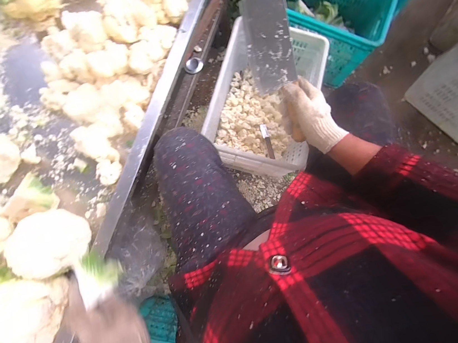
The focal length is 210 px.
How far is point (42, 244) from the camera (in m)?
0.38
